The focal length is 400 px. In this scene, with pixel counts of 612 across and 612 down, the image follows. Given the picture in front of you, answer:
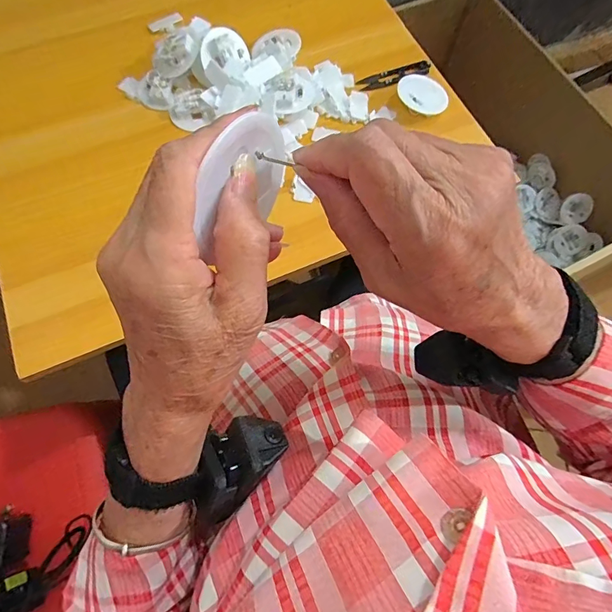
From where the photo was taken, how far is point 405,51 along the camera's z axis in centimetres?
57.1

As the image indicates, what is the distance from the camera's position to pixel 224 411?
29.8 cm

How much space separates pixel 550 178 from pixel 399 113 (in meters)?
0.606

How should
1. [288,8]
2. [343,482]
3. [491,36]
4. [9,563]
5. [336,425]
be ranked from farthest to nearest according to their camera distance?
[491,36]
[288,8]
[9,563]
[336,425]
[343,482]

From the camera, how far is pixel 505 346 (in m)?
0.199

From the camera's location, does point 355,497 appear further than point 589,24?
No

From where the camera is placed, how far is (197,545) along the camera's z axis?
0.819ft

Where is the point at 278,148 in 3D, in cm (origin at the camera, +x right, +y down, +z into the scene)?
(-1.3, -7.3, 18.4)

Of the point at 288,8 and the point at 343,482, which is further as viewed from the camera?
the point at 288,8

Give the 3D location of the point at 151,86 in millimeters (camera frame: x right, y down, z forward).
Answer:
(-196, -279, 507)

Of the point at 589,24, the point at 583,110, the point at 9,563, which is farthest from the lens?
the point at 589,24

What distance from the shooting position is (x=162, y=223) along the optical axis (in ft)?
0.455

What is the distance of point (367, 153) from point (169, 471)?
0.554 ft

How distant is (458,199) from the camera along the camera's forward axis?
0.143 metres

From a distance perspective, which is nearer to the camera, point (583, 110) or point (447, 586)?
point (447, 586)

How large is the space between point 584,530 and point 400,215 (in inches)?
5.44

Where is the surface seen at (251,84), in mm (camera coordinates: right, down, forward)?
(-67, -275, 495)

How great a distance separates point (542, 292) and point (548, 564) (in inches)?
4.57

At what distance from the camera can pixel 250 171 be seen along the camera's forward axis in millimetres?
167

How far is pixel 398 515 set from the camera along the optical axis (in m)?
0.165

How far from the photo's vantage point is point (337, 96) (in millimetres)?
511

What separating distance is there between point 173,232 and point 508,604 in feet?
0.537

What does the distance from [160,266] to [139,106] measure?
48.3cm
